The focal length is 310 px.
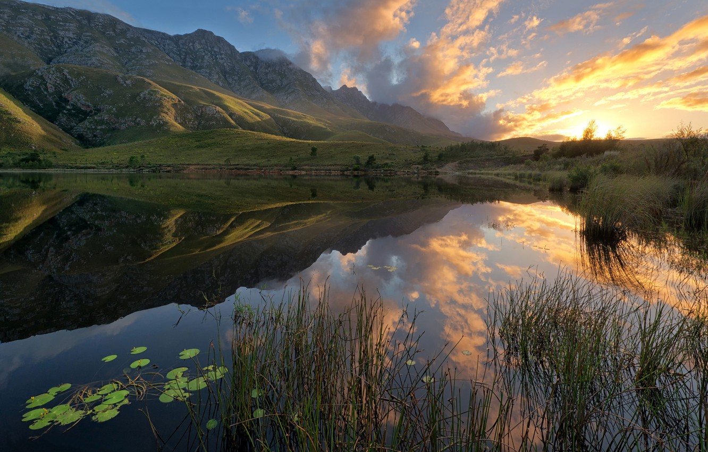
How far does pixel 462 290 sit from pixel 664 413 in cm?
450

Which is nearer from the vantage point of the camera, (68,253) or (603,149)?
(68,253)

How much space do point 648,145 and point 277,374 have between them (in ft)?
91.5

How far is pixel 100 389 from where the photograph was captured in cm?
424

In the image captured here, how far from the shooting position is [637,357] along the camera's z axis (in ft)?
15.1

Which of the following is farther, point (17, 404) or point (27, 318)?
point (27, 318)

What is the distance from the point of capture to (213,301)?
24.5ft

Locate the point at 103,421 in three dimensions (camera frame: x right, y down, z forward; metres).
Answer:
(-2.99, 2.33, 3.74)

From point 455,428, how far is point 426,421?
47 cm

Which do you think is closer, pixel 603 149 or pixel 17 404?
pixel 17 404

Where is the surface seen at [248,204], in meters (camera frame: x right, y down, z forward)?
(-8.32, -1.66, 24.72)

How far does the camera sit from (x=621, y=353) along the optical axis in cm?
478

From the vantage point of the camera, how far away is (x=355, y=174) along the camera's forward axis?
7919cm

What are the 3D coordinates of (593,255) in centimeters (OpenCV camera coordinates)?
(829, 102, 1085)

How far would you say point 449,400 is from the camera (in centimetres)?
325

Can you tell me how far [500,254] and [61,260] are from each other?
15.0 metres

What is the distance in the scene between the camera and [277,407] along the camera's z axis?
3.87 metres

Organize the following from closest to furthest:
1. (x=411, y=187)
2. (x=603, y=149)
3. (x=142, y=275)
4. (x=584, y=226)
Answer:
(x=142, y=275) < (x=584, y=226) < (x=411, y=187) < (x=603, y=149)

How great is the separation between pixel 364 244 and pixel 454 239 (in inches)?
160

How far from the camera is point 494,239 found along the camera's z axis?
13.9 meters

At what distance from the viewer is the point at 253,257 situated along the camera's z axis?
11.2m

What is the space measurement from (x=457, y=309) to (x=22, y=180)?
212 feet

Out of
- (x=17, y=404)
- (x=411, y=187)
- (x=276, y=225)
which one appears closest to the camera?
(x=17, y=404)
